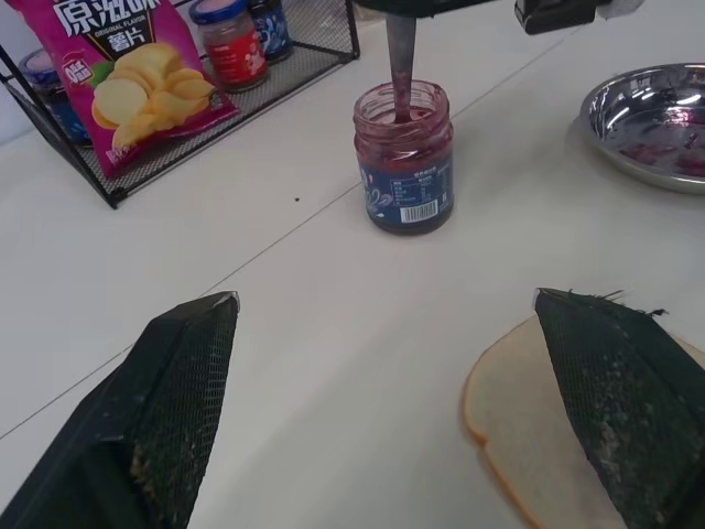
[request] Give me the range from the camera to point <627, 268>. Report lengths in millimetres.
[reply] roughly 239 millimetres
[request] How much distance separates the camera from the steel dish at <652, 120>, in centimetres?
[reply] roughly 31.0 centimetres
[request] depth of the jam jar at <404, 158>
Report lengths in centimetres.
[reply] roughly 23.9 centimetres
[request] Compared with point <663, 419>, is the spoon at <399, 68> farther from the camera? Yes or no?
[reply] yes
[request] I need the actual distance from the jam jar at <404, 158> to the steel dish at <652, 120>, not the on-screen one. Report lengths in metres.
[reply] roughly 0.204 metres
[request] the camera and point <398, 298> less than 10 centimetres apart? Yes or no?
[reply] no
